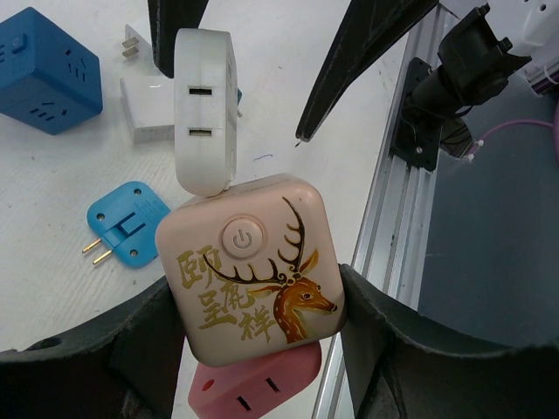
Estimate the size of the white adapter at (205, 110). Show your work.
Real size ≈ 5.3 cm
Opposite edges: (205, 30), (205, 195)
Size in the image = 195 - 30 = 165 px
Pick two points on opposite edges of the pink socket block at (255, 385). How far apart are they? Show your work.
Real size ≈ 5.0 cm
Opposite edges: (188, 398), (317, 374)
Size in the image = √((317 - 188)² + (398 - 374)²) = 131 px
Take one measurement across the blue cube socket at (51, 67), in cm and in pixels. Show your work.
Real size ≈ 8.6 cm
Opposite edges: (51, 21), (51, 133)
Size in the image = 133 - 21 = 112 px
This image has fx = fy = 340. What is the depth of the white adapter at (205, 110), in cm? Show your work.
Depth = focal length · real size / size in the image = 340 · 5.3 / 165 = 10.9 cm
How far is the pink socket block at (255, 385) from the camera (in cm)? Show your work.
Depth = focal length · real size / size in the image = 340 · 5.0 / 131 = 13.0 cm
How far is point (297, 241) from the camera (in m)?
0.111
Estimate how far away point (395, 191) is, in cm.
42.8
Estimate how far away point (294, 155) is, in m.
0.389
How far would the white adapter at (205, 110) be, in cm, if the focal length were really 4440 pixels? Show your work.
Depth = focal length · real size / size in the image = 4440 · 5.3 / 165 = 142.6 cm
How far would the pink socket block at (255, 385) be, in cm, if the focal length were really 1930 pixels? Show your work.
Depth = focal length · real size / size in the image = 1930 · 5.0 / 131 = 73.7 cm
